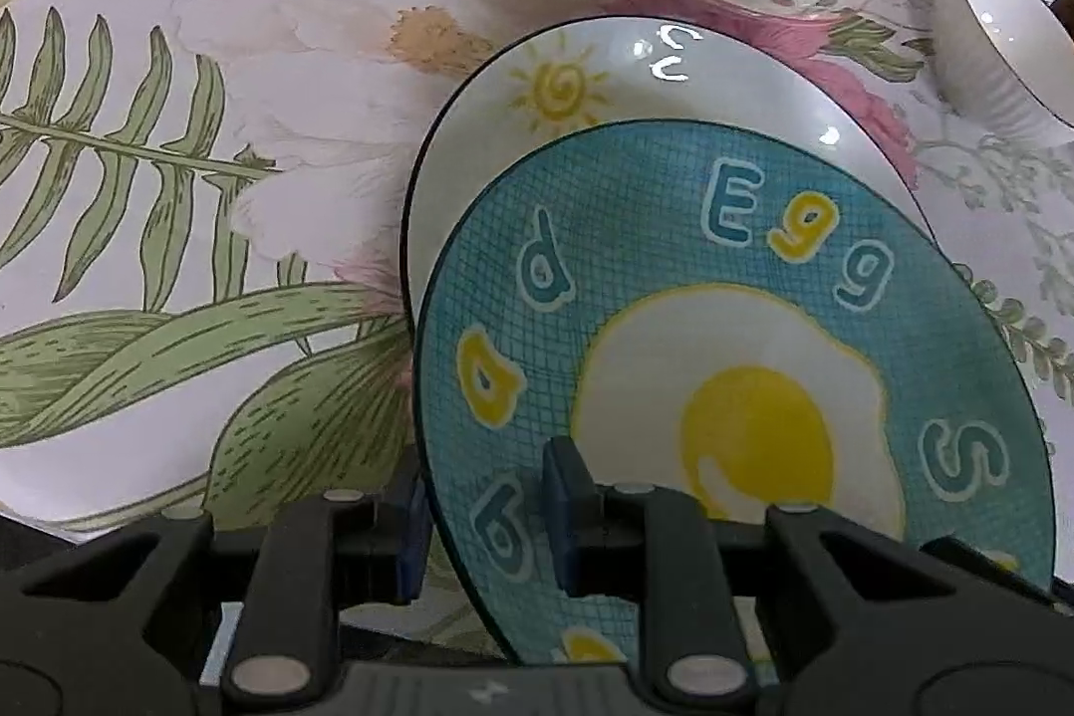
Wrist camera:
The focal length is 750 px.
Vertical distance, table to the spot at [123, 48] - 0.0 cm
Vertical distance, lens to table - 20.7 cm
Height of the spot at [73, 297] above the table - 0.0 cm
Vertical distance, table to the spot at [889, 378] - 4.4 cm
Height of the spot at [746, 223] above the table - 4.2 cm
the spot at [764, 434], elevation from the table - 4.0 cm
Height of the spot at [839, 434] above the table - 4.2 cm
